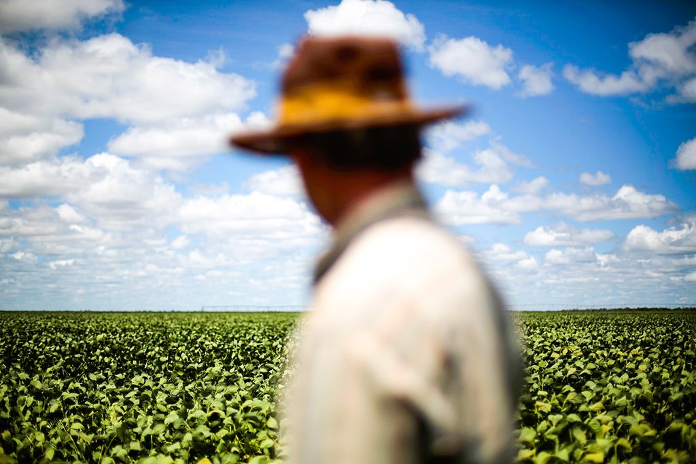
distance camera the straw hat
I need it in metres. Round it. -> ~1.3 m
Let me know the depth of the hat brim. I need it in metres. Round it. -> ~1.3 m
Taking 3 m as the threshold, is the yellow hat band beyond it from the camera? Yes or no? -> no
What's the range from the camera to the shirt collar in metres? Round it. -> ~1.3 m
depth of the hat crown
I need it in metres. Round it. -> ~1.3 m
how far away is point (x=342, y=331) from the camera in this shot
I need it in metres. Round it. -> ~1.2 m
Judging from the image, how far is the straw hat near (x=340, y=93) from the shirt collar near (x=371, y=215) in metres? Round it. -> ~0.2 m
